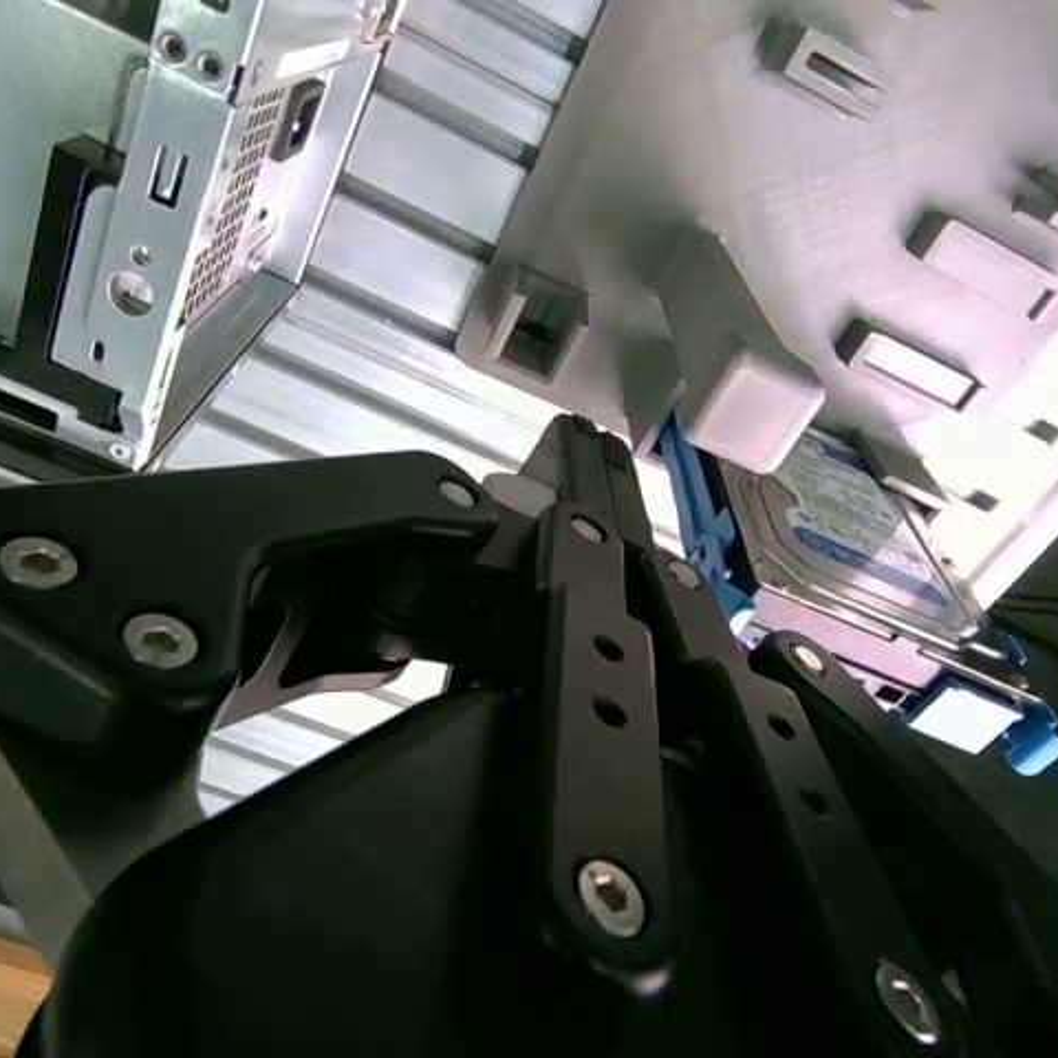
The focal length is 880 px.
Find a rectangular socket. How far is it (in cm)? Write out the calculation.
Position in the image: (946, 243)
Endpoints: (919, 227), (1055, 305)
Size in pixels = √((1055 - 919)² + (305 - 227)²) = 157 px
Physical size ≈ 6.2 cm
Depth = focal length × physical size / size in pixels = 880 × 6.2 / 157 = 34.8 cm
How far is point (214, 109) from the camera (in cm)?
16.3
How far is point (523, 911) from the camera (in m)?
0.064
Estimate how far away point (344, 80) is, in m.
0.303
